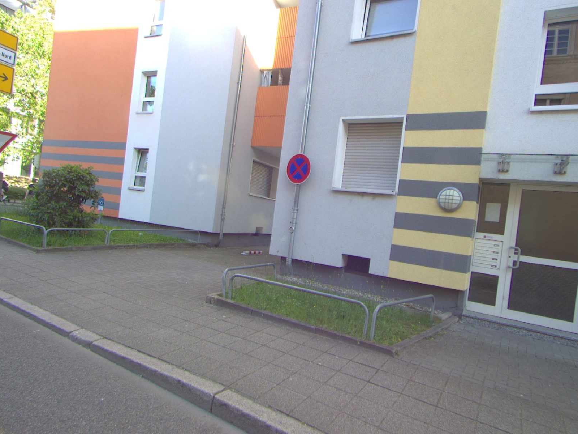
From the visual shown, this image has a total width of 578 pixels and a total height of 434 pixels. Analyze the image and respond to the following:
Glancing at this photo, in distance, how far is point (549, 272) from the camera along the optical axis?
5369mm

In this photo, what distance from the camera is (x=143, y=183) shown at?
546 inches

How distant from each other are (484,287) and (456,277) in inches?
22.8

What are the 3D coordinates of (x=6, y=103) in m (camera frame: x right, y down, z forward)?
(-20.27, -7.79, 26.53)

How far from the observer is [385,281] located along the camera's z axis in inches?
252

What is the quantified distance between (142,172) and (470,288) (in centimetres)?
1225

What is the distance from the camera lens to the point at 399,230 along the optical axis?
619 centimetres

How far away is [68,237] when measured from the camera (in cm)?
924

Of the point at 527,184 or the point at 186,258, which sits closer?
the point at 527,184

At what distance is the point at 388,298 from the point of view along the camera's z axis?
6.19 meters

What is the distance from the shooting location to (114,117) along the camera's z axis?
1436 centimetres

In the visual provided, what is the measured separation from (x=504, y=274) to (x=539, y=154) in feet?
6.15

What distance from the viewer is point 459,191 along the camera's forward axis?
18.6 ft

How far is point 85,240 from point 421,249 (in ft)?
26.7

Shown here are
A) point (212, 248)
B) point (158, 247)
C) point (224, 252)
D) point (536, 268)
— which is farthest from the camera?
point (212, 248)

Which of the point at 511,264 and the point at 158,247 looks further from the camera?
the point at 158,247

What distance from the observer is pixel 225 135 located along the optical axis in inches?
473

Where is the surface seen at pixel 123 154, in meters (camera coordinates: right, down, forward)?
(-6.37, -2.29, 14.05)

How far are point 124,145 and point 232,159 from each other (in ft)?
15.4

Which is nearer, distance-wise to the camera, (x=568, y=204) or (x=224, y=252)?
(x=568, y=204)

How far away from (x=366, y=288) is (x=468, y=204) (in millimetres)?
2264

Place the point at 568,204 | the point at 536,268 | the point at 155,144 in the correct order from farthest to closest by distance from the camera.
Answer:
1. the point at 155,144
2. the point at 568,204
3. the point at 536,268

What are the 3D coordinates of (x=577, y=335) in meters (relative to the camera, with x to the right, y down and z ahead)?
(4.25, 1.68, 5.07)
